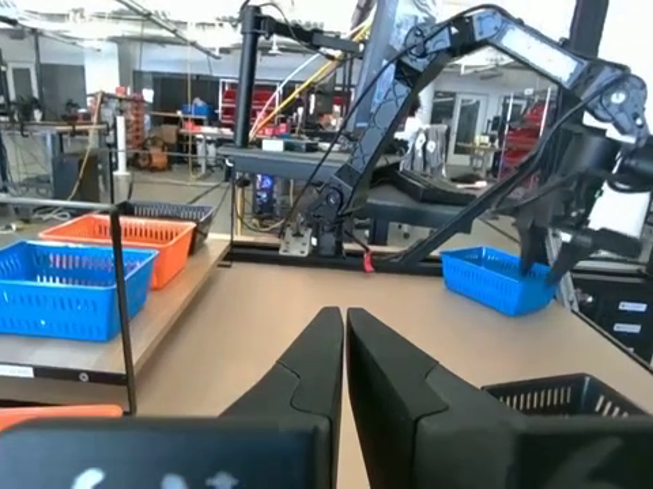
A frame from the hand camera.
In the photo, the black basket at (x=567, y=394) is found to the right of the gripper.
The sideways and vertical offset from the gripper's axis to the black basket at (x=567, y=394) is 21.4 centimetres to the right and 18.9 centimetres down.
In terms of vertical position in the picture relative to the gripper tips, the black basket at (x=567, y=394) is further down.
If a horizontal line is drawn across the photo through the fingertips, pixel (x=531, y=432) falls below it.
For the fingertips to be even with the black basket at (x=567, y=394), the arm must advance 21.3 centimetres.
